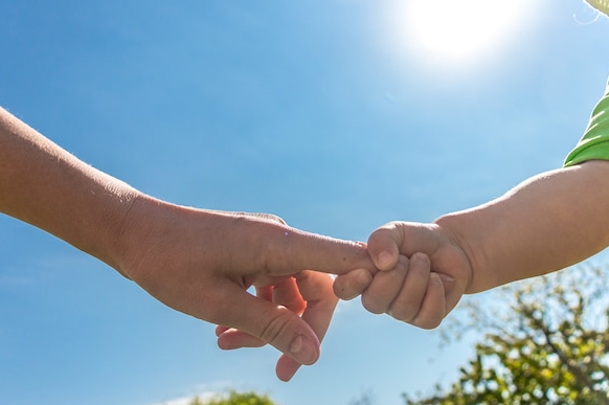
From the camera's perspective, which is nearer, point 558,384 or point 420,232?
point 420,232

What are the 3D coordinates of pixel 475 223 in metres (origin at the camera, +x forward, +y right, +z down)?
(1.70, 0.46, 0.06)

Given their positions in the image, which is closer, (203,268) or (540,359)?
(203,268)

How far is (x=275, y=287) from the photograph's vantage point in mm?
1807

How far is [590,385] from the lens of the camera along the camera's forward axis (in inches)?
240

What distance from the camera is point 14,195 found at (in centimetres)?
148

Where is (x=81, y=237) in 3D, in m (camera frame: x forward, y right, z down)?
(1.54, -0.55, 0.08)

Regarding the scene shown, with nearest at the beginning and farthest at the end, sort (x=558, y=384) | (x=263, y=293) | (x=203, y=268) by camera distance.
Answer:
1. (x=203, y=268)
2. (x=263, y=293)
3. (x=558, y=384)

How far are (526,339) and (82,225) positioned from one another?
6.34 m

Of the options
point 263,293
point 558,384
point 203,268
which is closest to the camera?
point 203,268

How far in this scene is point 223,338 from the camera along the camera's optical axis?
5.63 ft

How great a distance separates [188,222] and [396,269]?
52cm

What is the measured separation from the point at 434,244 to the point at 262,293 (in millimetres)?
513

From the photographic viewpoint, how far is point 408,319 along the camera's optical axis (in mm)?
1593

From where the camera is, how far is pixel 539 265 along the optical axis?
1686mm

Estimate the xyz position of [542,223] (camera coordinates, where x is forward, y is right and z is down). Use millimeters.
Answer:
(1665, 633, 56)

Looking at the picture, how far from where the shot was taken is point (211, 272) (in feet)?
4.87

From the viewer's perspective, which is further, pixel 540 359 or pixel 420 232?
pixel 540 359

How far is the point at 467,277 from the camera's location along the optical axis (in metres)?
1.65

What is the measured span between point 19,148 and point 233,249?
0.55 meters

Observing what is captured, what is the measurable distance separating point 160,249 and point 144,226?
0.24ft

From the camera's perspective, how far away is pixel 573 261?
174 cm

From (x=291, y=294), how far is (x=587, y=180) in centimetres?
88
